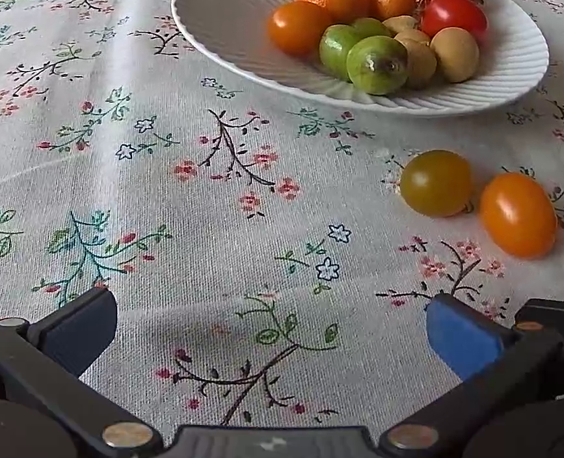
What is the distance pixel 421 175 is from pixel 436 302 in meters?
0.072

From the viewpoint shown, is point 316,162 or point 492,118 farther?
point 492,118

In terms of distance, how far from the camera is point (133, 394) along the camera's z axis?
5.72 inches

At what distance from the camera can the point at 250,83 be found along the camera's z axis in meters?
0.243

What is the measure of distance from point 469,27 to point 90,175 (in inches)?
8.08

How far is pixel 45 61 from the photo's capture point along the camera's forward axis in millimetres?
256

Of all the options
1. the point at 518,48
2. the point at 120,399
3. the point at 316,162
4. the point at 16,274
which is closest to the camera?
the point at 120,399

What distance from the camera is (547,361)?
0.082 metres

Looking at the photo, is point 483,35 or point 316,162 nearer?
point 316,162

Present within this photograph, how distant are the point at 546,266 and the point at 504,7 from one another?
173mm

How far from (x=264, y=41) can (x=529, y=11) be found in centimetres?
26.0

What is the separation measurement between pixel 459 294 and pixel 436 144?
0.083 meters

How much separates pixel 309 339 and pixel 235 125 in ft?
0.357

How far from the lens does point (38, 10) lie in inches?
12.15

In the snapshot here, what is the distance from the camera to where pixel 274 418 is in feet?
0.473

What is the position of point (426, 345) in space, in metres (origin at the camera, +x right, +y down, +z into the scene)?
(0.050, 0.042, 0.162)

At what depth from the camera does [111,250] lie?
0.179 meters

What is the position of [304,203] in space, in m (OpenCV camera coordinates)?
(0.009, -0.010, 0.200)

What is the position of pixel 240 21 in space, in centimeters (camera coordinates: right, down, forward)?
(-2.3, -11.3, 24.8)

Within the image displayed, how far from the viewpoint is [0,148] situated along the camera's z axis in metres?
0.208

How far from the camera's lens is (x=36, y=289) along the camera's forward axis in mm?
166

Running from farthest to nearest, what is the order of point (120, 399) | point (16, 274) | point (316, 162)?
point (316, 162) → point (16, 274) → point (120, 399)

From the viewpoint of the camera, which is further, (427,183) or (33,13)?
(33,13)
